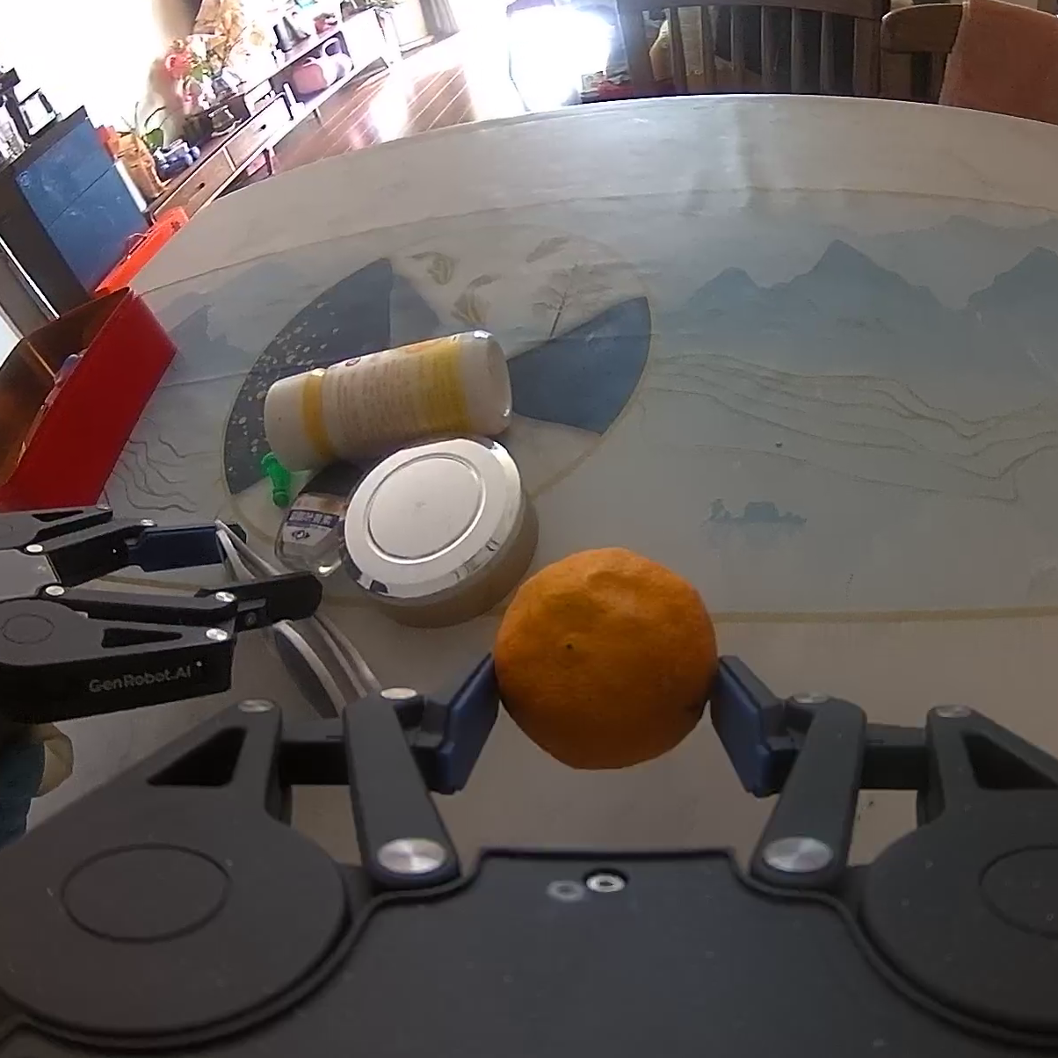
To pick up the orange, how wide is it across? Give it in mm. Return JSON. Answer: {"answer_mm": 45}
What distance separates the orange from the camera? Give it in mm. Return JSON. Answer: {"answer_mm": 121}
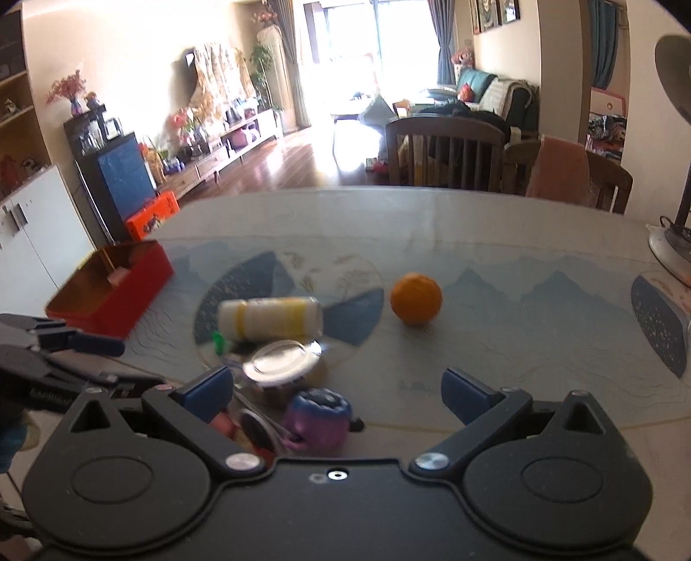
To pick up the purple toy, how wide is it across? Give it in mm. Return JSON. Answer: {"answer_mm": 50}
What distance separates the purple toy from the camera? Give it in mm. Return JSON. Answer: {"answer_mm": 220}
